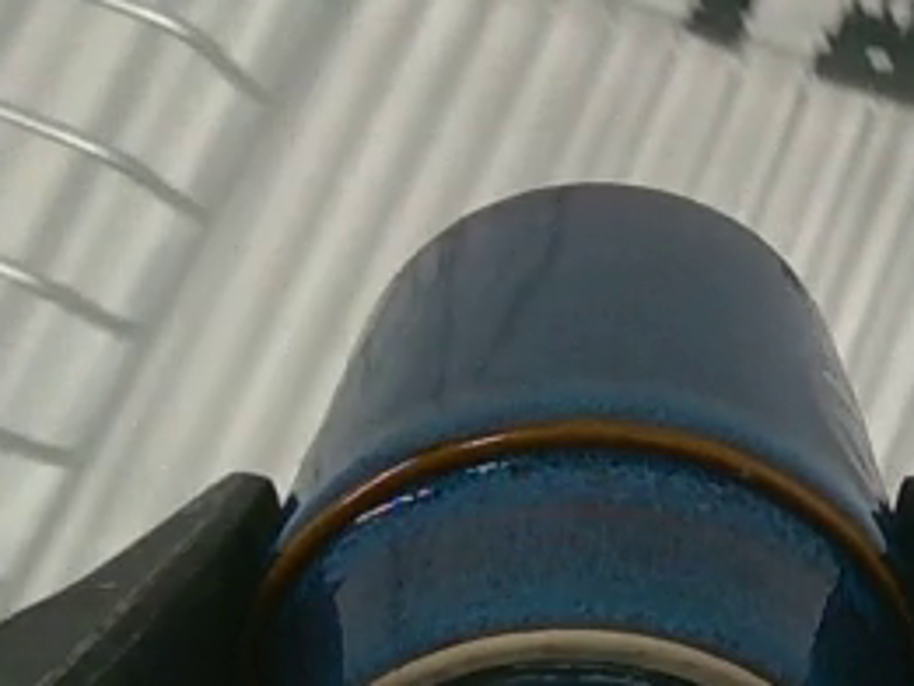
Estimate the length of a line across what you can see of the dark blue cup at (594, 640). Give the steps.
True span ~ 5.5 cm
Edge pixels: (257, 640), (908, 640)
Span in the image = 908 - 257 = 651 px
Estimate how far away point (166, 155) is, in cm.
53.0
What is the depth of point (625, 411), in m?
0.113
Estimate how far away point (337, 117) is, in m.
0.525
